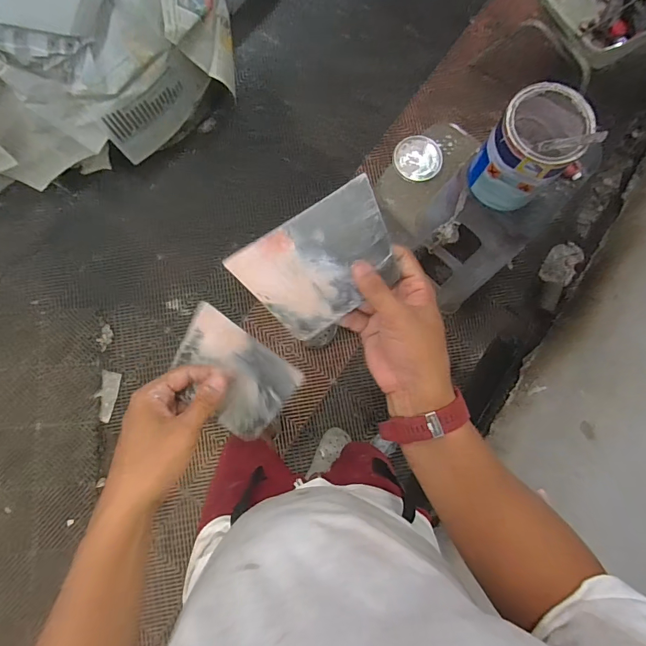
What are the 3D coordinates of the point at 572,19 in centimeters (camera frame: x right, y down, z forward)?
(81.1, -98.6, 129.6)

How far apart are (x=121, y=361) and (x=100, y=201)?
63.0cm

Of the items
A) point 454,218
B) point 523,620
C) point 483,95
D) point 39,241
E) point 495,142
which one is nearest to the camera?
point 523,620

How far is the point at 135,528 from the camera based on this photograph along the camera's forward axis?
13.21 inches

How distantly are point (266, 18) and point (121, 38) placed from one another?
2.591 feet

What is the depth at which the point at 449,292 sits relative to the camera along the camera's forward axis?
139.2 centimetres

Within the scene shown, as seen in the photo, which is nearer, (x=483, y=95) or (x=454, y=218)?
(x=454, y=218)

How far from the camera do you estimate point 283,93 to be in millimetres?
1687

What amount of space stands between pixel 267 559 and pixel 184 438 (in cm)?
13.2

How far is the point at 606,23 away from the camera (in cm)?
133.1

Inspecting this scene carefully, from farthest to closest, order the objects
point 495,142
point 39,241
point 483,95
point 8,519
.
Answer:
point 483,95 → point 39,241 → point 8,519 → point 495,142

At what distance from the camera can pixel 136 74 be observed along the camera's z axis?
1.141 metres

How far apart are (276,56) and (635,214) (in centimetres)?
151.5

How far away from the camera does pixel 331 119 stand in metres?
1.625

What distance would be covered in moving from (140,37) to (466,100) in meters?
1.208

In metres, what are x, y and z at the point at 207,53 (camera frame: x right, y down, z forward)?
(-0.378, -0.878, 1.301)

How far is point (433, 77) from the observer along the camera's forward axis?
5.357ft

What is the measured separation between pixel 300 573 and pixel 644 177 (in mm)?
1980

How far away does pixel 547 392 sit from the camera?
128.7cm

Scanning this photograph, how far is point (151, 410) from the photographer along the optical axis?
0.362 metres

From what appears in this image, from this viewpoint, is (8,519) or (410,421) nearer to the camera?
(410,421)

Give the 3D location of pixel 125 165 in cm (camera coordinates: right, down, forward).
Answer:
(-75.8, -60.7, 153.5)

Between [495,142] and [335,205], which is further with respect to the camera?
[495,142]
